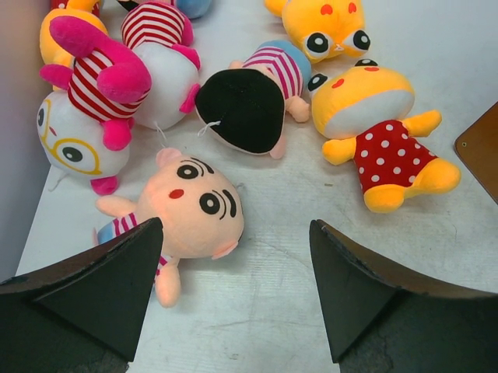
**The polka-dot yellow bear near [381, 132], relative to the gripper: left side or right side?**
Right, judging by the image.

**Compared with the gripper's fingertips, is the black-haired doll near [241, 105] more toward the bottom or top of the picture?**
The black-haired doll near [241, 105] is closer to the top edge than the gripper's fingertips.

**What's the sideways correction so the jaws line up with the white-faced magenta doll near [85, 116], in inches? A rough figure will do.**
Best guess: 7in to the left.

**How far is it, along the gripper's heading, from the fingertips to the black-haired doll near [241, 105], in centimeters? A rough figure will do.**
Around 20cm forward.

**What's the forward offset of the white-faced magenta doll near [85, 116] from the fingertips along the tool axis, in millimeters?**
It's 190mm.

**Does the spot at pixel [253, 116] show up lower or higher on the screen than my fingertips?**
The spot at pixel [253, 116] is higher in the picture.

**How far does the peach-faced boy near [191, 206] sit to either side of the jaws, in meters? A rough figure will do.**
About 0.05m to the left.

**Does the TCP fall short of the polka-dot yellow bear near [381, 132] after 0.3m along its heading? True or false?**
False

